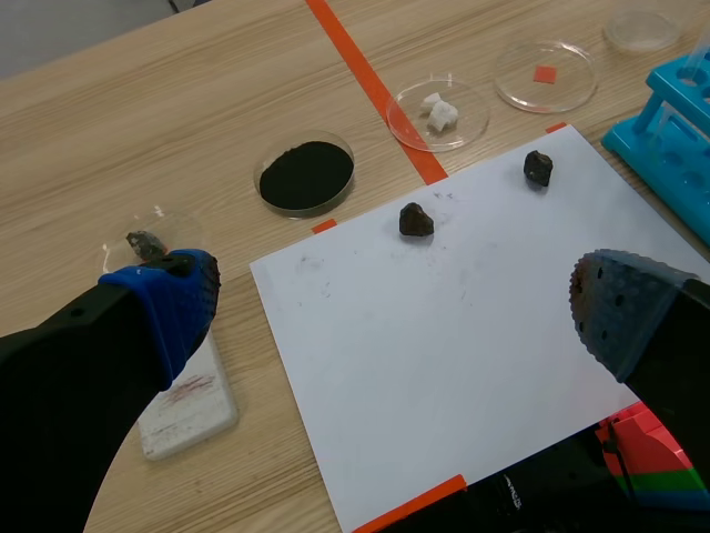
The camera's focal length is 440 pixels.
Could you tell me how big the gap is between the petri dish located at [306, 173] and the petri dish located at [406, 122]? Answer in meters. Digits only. 0.043
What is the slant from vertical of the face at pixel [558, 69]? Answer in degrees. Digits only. 90
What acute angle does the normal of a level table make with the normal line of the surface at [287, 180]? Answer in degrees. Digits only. 2
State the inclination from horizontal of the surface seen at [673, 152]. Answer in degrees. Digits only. 19
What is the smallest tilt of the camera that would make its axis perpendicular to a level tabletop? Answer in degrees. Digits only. 30
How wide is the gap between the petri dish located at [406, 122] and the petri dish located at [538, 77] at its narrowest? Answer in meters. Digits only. 0.018
